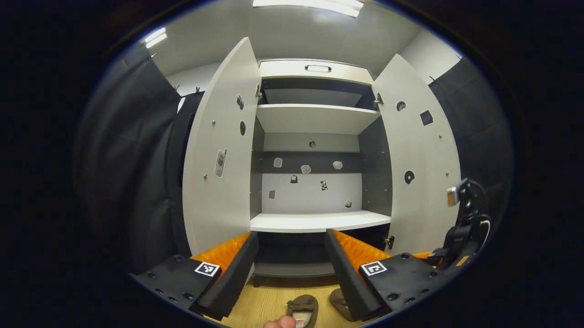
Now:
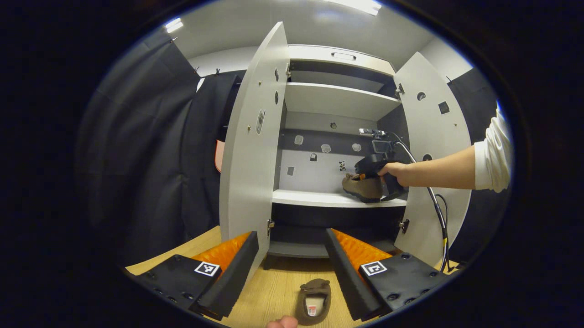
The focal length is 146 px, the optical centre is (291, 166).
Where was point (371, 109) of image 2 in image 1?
[350, 124]
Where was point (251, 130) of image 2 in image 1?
[208, 178]
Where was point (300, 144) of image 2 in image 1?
[280, 167]
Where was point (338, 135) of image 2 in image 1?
[318, 154]
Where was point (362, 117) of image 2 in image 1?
[342, 132]
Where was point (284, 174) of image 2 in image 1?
[266, 197]
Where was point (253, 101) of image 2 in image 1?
[208, 145]
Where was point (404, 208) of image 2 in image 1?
[388, 225]
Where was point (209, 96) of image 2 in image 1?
[190, 117]
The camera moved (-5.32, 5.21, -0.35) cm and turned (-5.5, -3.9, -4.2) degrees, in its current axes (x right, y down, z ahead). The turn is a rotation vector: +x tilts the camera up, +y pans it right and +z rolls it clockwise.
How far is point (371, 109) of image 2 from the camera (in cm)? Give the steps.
Match in image 1: (350, 124)
Lens distortion: too large to triangulate
Depth ≈ 56.2 cm
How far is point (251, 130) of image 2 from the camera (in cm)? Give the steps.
Match in image 1: (208, 178)
Lens distortion: too large to triangulate
Depth ≈ 22.1 cm
